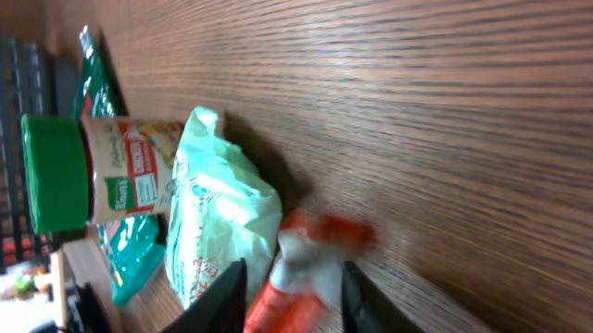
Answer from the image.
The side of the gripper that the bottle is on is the left.
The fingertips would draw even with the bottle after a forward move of 0.07 m.
